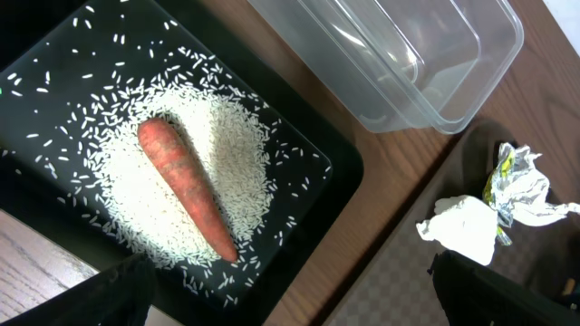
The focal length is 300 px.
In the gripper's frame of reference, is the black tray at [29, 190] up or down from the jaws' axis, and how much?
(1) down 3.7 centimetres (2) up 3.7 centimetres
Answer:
(1) down 3.7 centimetres
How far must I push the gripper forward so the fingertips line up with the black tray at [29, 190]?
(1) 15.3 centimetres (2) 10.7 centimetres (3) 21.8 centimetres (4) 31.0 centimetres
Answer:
(2) 10.7 centimetres
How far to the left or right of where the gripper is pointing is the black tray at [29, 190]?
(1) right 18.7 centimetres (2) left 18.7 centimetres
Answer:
(2) left 18.7 centimetres
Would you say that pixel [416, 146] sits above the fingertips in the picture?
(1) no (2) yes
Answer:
(2) yes
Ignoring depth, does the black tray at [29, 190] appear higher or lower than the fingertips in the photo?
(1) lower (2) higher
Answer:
(2) higher
